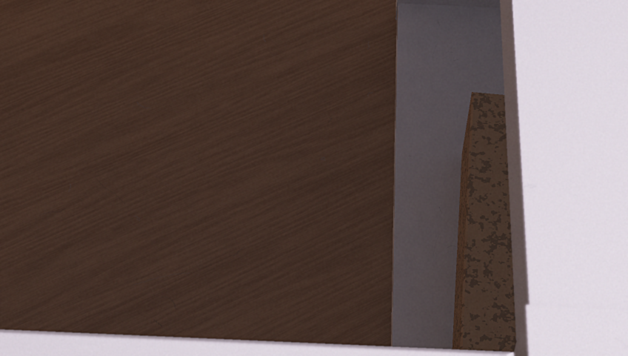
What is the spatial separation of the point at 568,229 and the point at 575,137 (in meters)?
0.015

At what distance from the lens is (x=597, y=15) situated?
0.188 meters

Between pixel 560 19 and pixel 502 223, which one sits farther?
pixel 502 223

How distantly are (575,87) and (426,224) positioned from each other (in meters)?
0.380

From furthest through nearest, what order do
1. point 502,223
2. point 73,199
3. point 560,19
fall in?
1. point 73,199
2. point 502,223
3. point 560,19

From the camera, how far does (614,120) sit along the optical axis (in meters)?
0.176

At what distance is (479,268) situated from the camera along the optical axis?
495 mm

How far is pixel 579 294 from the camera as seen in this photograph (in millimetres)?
160

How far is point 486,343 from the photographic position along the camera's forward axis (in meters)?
0.476

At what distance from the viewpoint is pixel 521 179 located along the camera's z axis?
0.171 meters

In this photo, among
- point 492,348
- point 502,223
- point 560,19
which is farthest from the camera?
point 502,223

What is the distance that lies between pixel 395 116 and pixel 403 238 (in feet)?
0.247

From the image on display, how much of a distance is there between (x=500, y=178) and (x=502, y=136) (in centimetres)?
2.1

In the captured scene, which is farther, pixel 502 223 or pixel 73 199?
pixel 73 199

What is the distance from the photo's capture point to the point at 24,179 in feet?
1.918

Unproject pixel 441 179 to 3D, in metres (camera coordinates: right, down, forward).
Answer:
(0.054, 0.001, 0.573)

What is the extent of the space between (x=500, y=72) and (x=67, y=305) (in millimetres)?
220

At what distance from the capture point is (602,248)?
16.4 cm

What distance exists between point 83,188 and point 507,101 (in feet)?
1.353

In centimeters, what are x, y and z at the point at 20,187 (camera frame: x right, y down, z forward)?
(-12.7, 0.4, 58.2)

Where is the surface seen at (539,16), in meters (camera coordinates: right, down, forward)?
(0.031, -0.022, 0.188)

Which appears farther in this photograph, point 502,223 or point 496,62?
point 496,62

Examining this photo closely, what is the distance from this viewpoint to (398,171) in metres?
0.576
